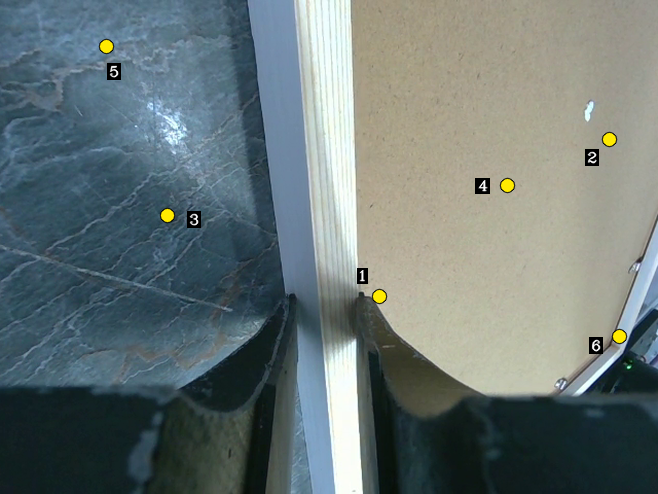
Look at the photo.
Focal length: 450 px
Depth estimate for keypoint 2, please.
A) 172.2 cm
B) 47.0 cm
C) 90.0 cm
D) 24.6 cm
D

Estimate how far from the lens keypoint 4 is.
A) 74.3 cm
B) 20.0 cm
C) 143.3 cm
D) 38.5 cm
B

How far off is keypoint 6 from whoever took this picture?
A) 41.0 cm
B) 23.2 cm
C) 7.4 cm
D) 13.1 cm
A

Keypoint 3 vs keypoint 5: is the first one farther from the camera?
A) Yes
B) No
A

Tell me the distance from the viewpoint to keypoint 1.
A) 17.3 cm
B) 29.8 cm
A

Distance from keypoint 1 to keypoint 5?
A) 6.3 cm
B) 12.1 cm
B

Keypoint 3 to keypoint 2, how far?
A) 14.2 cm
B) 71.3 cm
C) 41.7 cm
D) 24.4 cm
D

